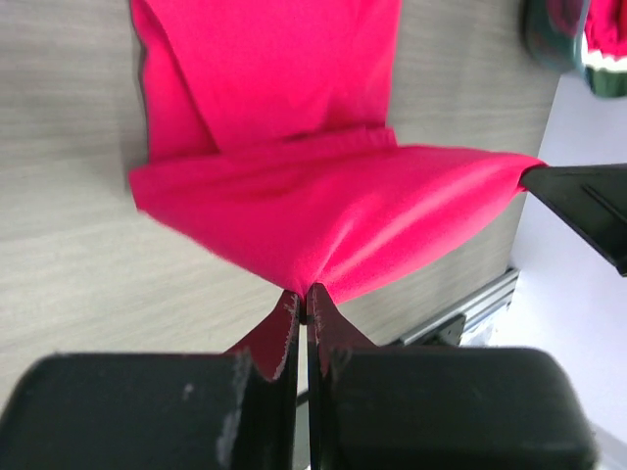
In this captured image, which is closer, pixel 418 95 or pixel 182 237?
pixel 182 237

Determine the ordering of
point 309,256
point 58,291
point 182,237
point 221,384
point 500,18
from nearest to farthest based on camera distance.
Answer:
point 221,384 → point 309,256 → point 58,291 → point 182,237 → point 500,18

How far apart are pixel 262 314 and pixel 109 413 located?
31.3cm

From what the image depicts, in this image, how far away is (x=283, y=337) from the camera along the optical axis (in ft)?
0.282

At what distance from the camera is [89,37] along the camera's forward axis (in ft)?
0.631

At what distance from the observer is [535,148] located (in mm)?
612

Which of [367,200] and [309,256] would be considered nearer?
[309,256]

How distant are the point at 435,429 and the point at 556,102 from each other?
747 mm

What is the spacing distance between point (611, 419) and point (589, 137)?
1.669 ft

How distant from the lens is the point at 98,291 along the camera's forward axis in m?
0.238

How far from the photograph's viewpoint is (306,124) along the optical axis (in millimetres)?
276

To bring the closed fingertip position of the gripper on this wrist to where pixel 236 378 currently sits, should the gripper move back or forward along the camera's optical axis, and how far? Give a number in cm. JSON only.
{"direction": "back", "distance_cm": 11.7}

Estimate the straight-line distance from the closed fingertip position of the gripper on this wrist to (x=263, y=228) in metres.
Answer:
0.045

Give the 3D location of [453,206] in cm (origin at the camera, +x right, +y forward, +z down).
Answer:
(8.1, 22.5, -1.8)

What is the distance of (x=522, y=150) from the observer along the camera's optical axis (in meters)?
0.583

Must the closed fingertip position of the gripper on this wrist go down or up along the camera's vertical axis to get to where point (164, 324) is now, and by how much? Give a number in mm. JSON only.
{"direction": "down", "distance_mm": 45}

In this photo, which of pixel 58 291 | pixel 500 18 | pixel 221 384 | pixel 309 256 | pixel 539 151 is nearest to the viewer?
pixel 221 384

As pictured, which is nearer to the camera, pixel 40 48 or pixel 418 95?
pixel 40 48

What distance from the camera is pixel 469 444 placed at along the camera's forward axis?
0.096 ft

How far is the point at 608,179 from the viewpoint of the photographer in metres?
0.243

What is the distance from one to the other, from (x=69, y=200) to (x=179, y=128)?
2.90 inches

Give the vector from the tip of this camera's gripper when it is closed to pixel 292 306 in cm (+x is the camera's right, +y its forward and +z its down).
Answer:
(-0.3, -4.2, 0.1)

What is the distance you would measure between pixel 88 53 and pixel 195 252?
0.135m

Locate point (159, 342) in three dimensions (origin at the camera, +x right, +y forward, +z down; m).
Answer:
(-0.113, 0.278, 0.076)

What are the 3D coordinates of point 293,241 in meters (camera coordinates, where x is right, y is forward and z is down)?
(-0.009, 0.168, 0.002)

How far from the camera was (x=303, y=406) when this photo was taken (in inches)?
2.78

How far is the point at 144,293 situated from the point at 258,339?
0.663 ft
